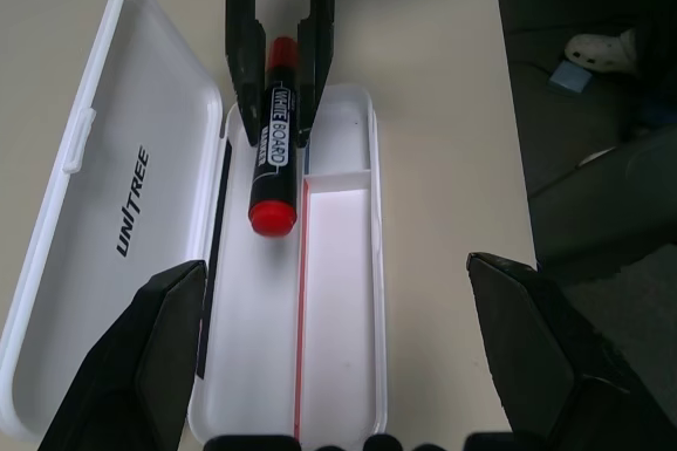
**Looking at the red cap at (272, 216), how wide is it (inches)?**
0.7 inches

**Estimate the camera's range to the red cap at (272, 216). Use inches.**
7.2 inches

